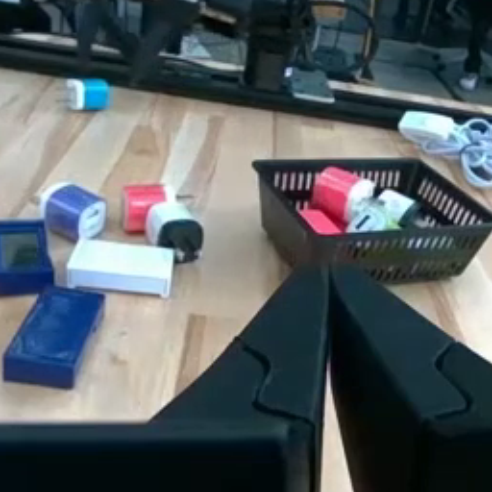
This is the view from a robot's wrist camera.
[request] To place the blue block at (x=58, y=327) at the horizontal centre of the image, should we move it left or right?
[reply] right
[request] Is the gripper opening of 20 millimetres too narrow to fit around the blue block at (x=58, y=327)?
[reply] yes
